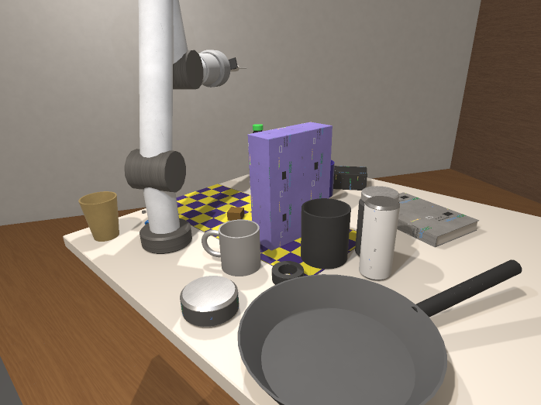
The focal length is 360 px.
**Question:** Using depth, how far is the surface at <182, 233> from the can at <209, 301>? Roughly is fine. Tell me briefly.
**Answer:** Around 0.23 m, point to point.

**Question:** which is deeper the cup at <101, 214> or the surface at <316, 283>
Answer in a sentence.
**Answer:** I think the cup at <101, 214>.

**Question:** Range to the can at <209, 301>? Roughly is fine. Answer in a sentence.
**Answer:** It's about 0.50 m away.

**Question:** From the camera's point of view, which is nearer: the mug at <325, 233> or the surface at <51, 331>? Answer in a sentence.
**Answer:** It's the mug at <325, 233>.

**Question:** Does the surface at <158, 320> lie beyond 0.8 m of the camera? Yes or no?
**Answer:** no

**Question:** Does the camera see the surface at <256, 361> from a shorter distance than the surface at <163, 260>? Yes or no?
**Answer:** yes

